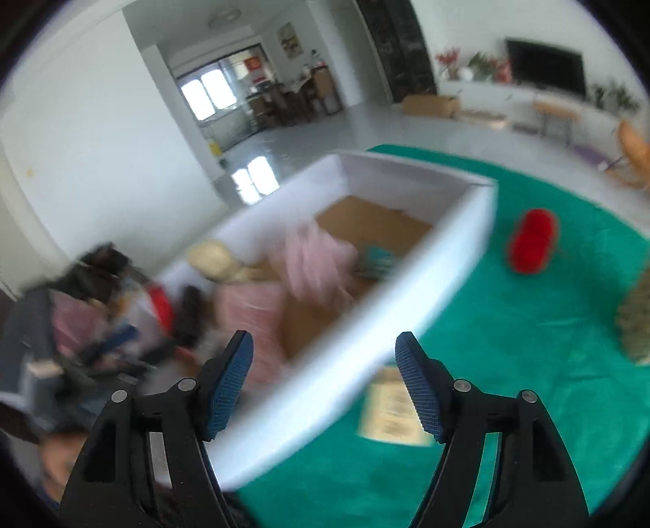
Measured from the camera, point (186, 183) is 182.0cm away.
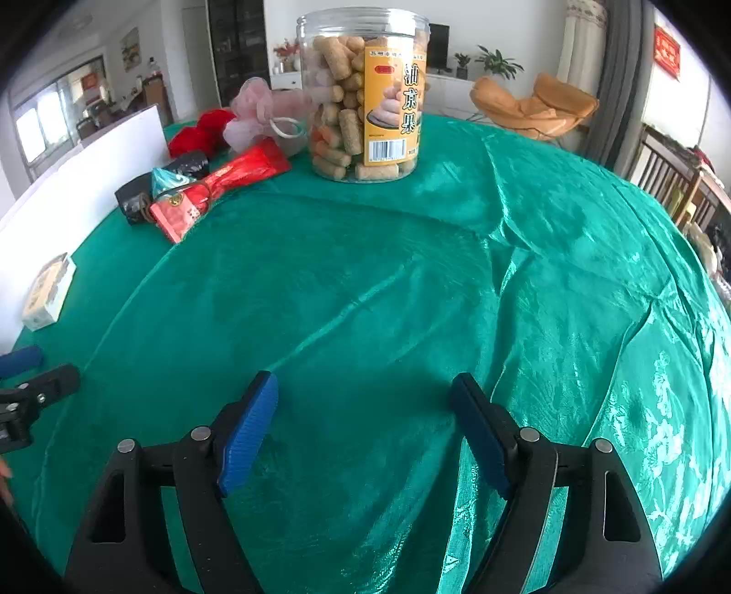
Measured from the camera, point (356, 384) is 11.8cm away.
